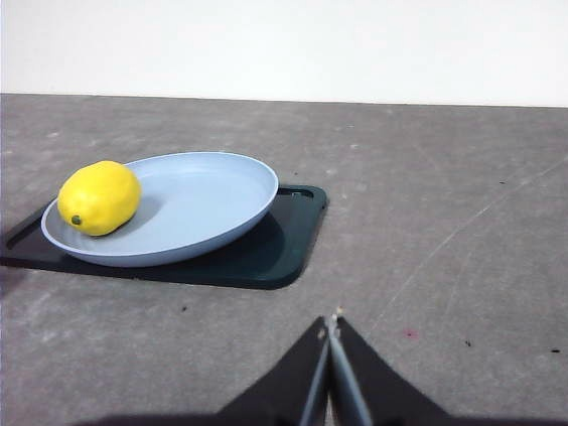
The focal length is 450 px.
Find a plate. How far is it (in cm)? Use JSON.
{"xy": [202, 198], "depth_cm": 44.1}
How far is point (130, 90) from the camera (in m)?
0.800
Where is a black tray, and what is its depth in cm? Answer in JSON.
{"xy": [265, 259], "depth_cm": 36.3}
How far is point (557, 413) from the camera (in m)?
0.246
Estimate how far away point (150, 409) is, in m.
0.254
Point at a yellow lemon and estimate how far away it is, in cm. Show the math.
Pixel: (99, 196)
Opposite edges: (71, 226), (128, 169)
Size in pixels = √((128 - 71)² + (226 - 169)²) = 81 px
True size ≈ 6.8 cm
Distance from the camera = focal length × true size / size in pixels = 450 × 6.8 / 81 = 37.8 cm
